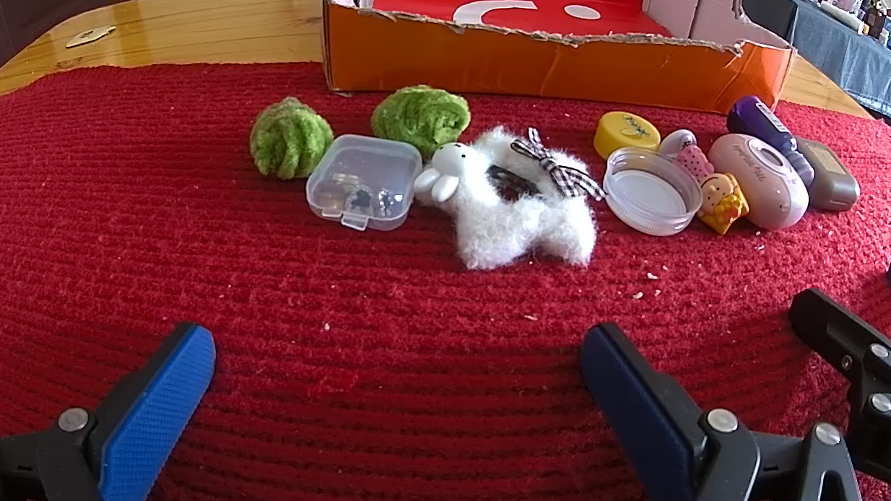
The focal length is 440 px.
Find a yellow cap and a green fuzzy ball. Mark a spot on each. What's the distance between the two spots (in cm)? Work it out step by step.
Yellow cap: pixel (619, 131), depth ≈ 17.0 cm
Green fuzzy ball: pixel (289, 140), depth ≈ 14.8 cm
Gap in the image plane ≈ 13.1 cm
Depth gap = 17.0 − 14.8 = 2.2 cm
Straight-line distance = √(gap in the image plane² + depth gap²) = √(13.1² + 2.2²) = 13.3 cm
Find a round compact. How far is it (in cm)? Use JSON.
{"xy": [655, 195], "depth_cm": 15.0}
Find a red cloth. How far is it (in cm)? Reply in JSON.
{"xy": [398, 452], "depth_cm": 9.0}
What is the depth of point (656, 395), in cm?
7.0
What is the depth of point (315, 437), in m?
0.09
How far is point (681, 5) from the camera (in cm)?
29.5
